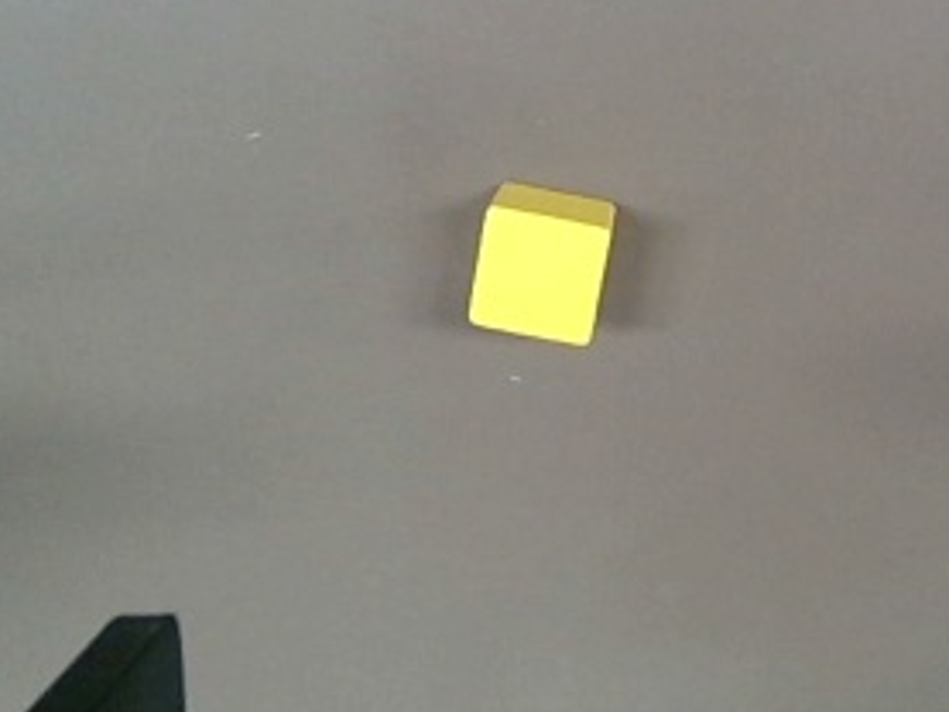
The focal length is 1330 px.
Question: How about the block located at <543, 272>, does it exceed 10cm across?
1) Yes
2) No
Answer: 2

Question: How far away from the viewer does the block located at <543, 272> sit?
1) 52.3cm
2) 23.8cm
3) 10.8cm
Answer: 1

